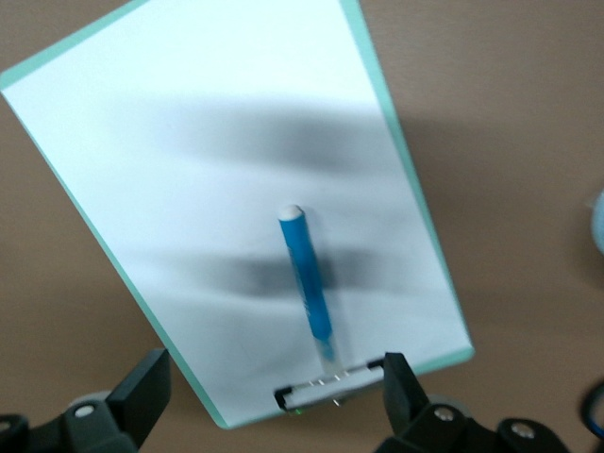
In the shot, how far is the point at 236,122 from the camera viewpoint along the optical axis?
22.9 centimetres

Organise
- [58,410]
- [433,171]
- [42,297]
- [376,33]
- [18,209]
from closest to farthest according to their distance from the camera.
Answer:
1. [376,33]
2. [433,171]
3. [18,209]
4. [42,297]
5. [58,410]

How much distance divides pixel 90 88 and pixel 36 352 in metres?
0.223

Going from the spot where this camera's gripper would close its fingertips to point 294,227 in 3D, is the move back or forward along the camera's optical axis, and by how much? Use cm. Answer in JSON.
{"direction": "forward", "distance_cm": 7.2}

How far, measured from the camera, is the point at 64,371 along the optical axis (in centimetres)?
30.5

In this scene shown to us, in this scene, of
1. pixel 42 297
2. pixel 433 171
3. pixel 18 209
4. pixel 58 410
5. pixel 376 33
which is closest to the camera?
pixel 376 33

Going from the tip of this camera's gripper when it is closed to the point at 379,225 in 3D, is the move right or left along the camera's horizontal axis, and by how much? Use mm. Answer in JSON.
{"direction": "right", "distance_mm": 61}

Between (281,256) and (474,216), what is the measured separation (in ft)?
0.436

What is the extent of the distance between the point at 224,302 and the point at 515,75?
0.242 m

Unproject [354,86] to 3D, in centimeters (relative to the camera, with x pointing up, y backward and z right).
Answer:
(8.5, -21.8, 3.0)

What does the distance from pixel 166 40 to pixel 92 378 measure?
0.899 ft

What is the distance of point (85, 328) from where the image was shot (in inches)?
11.38

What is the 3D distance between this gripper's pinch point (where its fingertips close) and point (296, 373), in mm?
138

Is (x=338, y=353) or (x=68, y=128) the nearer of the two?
(x=68, y=128)

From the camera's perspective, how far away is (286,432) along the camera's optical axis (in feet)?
1.033

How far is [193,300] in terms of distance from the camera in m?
0.273

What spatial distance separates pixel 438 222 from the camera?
0.245 metres

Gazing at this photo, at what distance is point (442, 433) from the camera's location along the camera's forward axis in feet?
0.318

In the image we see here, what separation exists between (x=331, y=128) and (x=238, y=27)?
0.261 feet

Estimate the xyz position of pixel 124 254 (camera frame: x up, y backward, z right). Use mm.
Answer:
(-19, -263, -131)

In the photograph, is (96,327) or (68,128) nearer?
(68,128)

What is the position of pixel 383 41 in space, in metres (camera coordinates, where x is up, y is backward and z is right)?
(0.109, -0.210, 0.046)

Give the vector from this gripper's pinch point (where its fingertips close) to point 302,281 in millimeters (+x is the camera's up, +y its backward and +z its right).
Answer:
(23, -87, 9)

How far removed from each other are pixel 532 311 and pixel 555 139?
12.4 cm

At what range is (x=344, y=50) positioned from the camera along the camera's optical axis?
0.212m

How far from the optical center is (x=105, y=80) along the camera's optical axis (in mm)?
224
